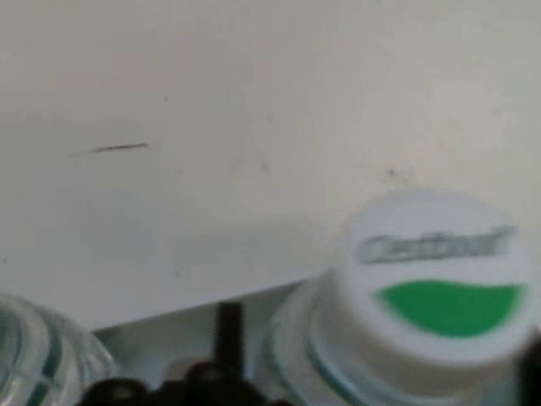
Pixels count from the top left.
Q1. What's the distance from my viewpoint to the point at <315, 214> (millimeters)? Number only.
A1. 342

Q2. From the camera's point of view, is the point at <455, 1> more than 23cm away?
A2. Yes

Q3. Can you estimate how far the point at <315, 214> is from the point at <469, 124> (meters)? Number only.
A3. 0.090

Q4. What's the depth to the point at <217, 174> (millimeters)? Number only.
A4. 354

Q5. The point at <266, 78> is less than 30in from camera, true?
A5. Yes

